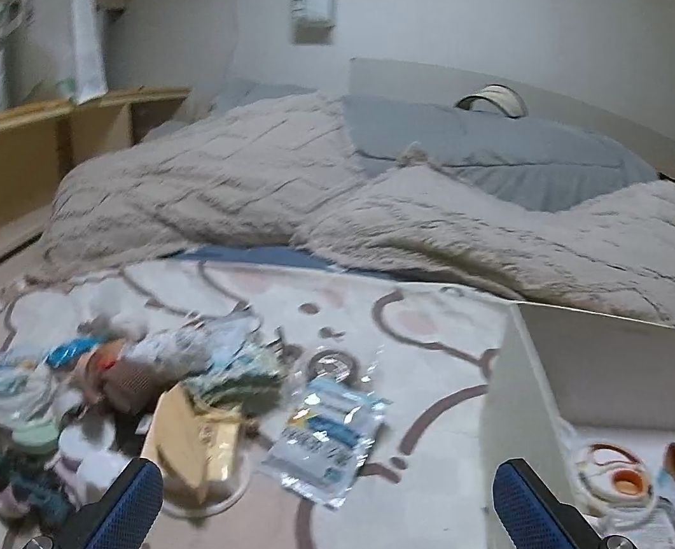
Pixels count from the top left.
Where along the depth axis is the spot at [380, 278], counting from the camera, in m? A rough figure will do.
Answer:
0.54 m
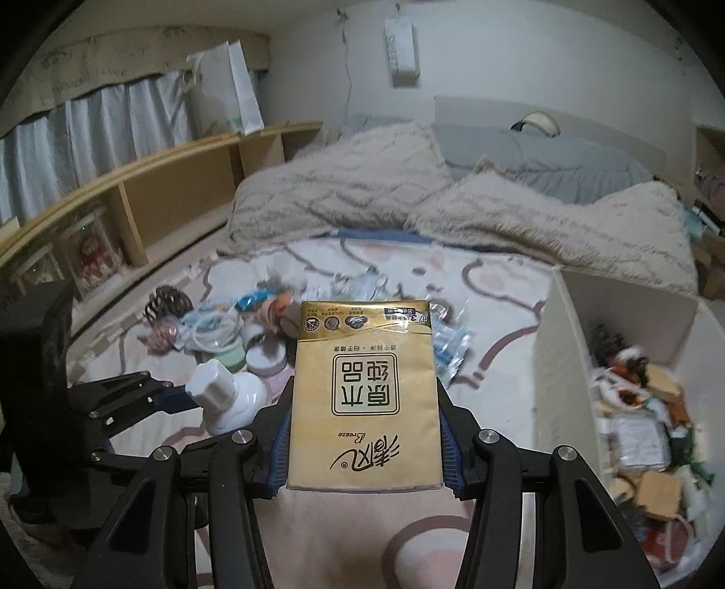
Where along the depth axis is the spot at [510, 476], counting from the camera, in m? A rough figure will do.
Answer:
0.06 m
